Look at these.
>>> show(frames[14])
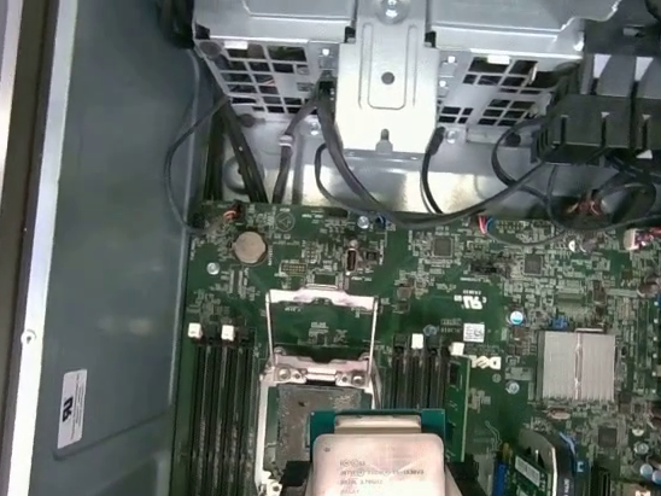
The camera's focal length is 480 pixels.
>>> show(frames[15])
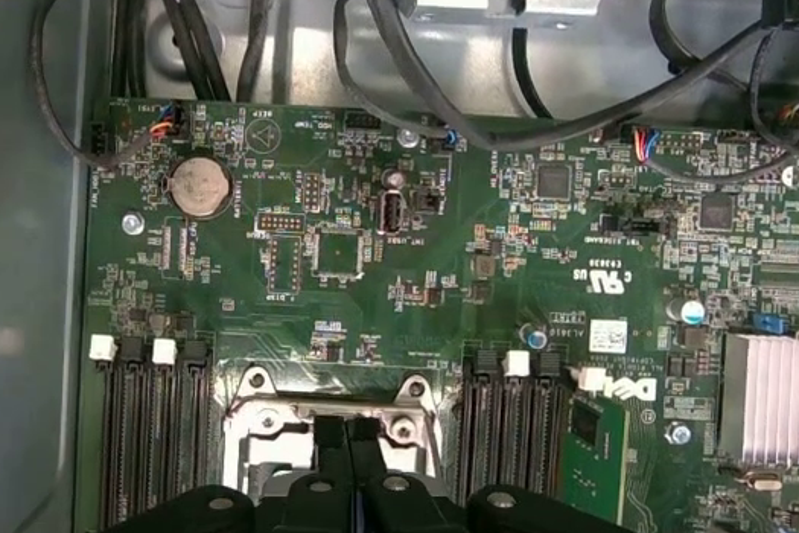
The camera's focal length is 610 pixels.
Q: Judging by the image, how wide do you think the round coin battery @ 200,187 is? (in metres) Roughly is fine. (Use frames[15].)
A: 0.02 m
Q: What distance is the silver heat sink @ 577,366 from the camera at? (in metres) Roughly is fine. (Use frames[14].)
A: 0.29 m
